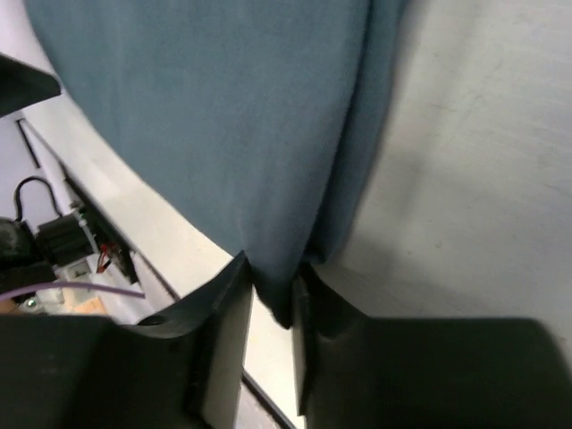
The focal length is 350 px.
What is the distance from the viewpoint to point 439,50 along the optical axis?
7.5cm

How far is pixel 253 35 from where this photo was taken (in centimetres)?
9.7

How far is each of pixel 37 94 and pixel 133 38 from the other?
0.168m

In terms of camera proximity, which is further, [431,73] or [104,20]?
[104,20]

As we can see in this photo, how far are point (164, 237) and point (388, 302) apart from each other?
0.667ft

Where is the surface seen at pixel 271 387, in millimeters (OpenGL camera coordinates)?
(-10, -114, -237)

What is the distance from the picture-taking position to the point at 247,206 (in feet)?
0.415

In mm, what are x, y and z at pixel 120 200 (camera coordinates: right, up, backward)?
(-160, 19, -335)

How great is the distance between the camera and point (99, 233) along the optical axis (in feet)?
1.469

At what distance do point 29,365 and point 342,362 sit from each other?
35 mm

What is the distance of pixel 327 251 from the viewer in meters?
0.121

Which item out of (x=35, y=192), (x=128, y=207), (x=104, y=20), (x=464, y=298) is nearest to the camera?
(x=464, y=298)

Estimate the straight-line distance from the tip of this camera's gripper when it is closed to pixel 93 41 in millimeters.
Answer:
139

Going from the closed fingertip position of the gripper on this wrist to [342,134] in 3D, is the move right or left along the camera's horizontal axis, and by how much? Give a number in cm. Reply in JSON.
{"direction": "right", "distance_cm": 2.2}

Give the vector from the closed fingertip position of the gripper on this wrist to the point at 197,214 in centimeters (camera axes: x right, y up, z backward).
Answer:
(-3.5, 1.9, -1.4)

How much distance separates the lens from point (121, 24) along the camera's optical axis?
0.145 metres

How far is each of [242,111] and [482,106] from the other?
69 millimetres

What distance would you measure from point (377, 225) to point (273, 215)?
0.034 meters

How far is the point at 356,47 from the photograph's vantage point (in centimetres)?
7.9

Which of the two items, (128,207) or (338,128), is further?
(128,207)

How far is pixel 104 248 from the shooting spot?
466 mm

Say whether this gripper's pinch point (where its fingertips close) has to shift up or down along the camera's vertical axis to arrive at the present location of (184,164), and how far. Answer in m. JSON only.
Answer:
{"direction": "up", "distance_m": 0.041}

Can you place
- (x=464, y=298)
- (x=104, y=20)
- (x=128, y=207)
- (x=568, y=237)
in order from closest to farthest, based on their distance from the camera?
(x=568, y=237) → (x=464, y=298) → (x=104, y=20) → (x=128, y=207)

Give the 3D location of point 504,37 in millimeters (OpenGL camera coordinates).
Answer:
(41, 35, -66)

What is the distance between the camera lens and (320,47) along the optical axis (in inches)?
3.28

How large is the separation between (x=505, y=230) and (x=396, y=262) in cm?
3.5

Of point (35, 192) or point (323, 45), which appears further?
point (35, 192)
